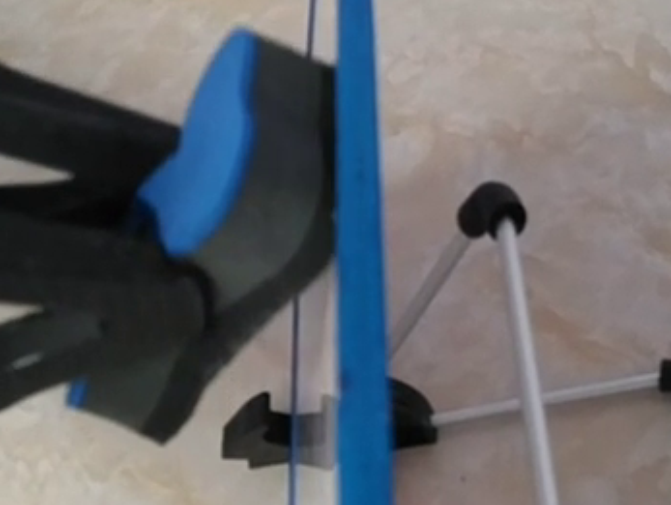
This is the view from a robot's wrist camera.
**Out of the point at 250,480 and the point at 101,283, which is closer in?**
point at 101,283

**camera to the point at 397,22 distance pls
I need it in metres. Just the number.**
0.479

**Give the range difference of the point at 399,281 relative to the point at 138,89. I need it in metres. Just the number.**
-0.136

